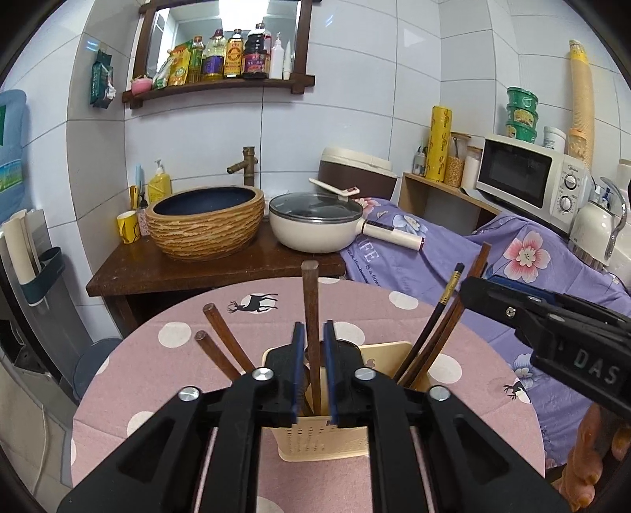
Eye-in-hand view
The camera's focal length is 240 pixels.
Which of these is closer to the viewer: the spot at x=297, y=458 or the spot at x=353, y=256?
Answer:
the spot at x=297, y=458
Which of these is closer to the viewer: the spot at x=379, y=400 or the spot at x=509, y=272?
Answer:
the spot at x=379, y=400
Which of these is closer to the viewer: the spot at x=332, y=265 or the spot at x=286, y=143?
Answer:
the spot at x=332, y=265
